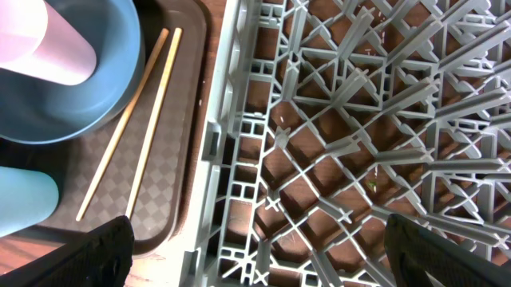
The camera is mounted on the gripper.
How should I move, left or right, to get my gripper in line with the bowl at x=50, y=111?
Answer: The bowl? left.
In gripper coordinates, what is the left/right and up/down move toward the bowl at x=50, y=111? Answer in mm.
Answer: The gripper should go 241 mm left and 22 mm down.
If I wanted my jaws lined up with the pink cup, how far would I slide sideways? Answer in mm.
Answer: 188 mm left or so.
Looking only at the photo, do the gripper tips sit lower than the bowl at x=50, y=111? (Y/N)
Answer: Y.
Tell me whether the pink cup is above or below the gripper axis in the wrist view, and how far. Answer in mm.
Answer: Should be 48 mm up.
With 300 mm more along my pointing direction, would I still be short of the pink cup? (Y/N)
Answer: N
